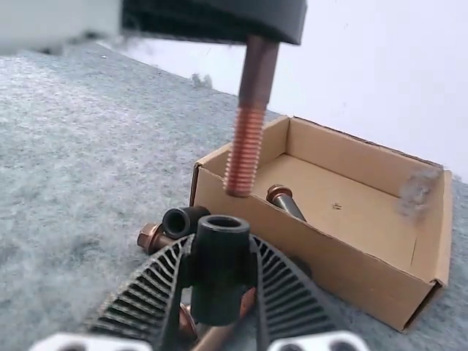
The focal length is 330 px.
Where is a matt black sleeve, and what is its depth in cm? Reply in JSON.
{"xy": [220, 274], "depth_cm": 11.4}
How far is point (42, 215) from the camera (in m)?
0.21
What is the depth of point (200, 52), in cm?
50.3
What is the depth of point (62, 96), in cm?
37.5
